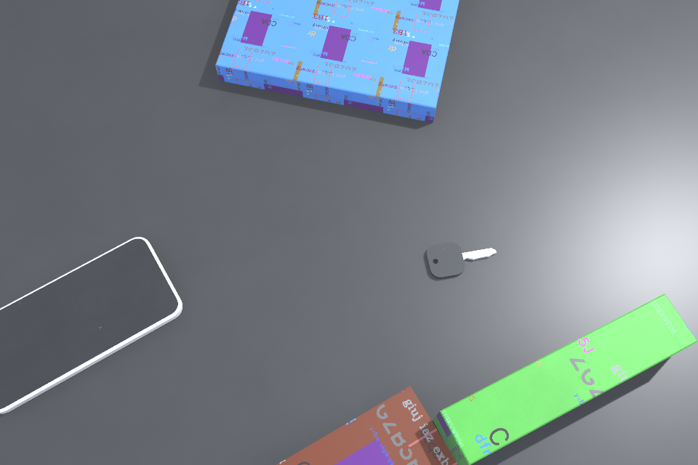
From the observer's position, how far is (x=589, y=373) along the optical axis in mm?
476

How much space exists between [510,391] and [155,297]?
259mm

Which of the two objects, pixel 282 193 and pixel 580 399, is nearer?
pixel 580 399

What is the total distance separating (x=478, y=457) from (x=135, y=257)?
11.16 inches

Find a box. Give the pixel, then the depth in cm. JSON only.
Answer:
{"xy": [562, 381], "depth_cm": 47.4}

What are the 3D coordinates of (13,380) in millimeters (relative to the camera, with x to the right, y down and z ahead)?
(-234, 103, 509)

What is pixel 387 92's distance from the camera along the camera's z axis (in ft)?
1.91

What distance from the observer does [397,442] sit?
48.2 cm

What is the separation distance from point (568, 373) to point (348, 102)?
0.27 metres

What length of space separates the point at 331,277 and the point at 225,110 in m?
0.17

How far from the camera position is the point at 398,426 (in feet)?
1.59

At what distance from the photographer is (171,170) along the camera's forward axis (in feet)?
1.91

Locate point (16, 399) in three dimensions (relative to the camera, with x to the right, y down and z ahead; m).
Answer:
(-0.230, 0.116, 0.504)

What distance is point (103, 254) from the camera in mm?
545

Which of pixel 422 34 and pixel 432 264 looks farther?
pixel 422 34

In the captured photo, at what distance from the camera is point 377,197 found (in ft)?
1.88

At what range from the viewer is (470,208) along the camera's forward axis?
0.57 m

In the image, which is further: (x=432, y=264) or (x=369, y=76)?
(x=369, y=76)
